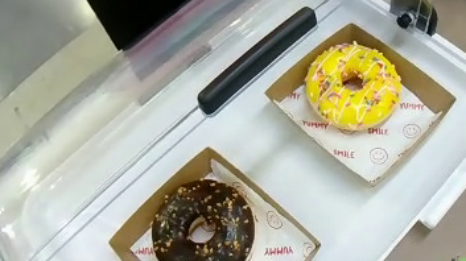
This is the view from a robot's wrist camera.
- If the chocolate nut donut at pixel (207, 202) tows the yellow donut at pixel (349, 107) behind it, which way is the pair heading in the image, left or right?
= left
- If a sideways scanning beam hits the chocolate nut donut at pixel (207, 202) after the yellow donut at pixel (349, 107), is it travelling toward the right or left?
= left
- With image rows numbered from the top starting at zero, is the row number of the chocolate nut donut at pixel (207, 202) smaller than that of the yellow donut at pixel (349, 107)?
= no
